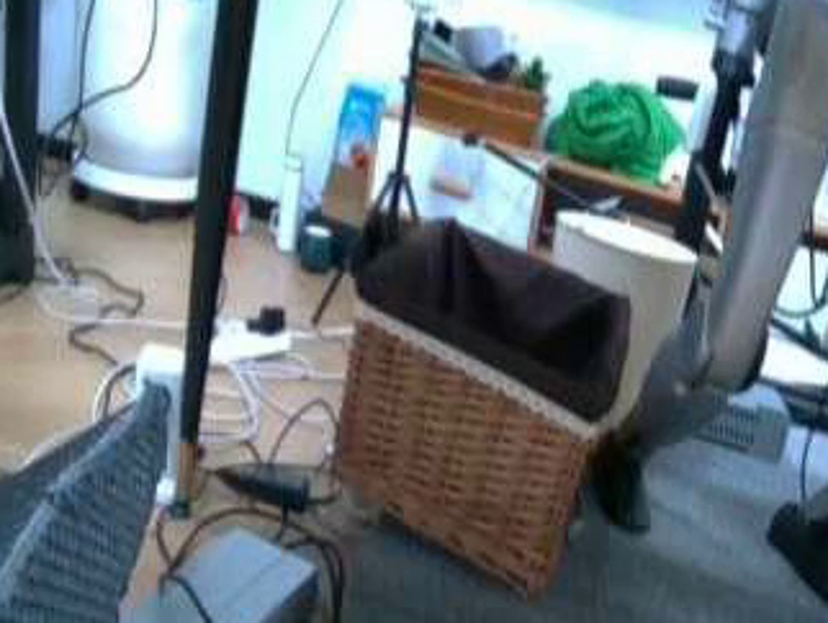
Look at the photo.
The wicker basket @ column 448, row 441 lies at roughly 98 centimetres from the camera.
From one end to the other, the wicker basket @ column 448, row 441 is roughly 29 centimetres.
